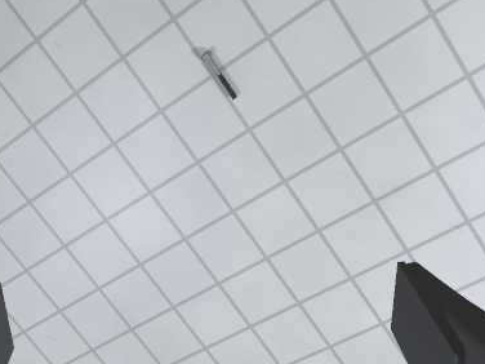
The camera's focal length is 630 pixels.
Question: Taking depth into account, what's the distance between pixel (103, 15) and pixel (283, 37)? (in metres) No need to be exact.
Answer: 0.11 m

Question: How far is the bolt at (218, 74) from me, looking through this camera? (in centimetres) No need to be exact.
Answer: 39 cm

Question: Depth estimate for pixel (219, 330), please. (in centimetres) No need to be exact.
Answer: 46 cm

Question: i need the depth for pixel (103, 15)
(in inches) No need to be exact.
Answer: 15 in

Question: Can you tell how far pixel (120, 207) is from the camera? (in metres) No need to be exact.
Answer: 0.44 m

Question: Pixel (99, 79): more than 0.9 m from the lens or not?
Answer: No

